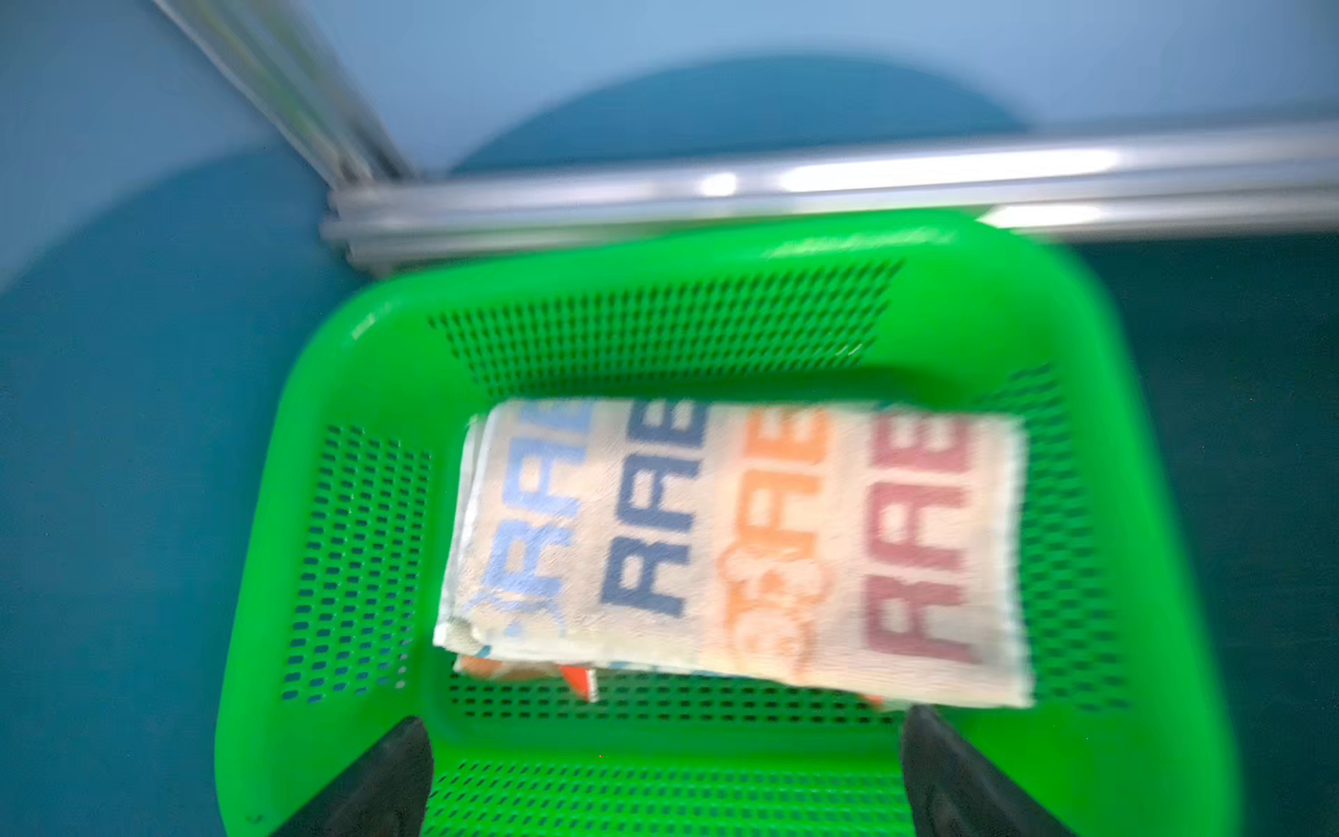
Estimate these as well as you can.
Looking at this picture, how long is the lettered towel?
About 27.0 cm.
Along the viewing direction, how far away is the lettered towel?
About 23.1 cm.
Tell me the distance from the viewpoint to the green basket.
About 23.2 cm.
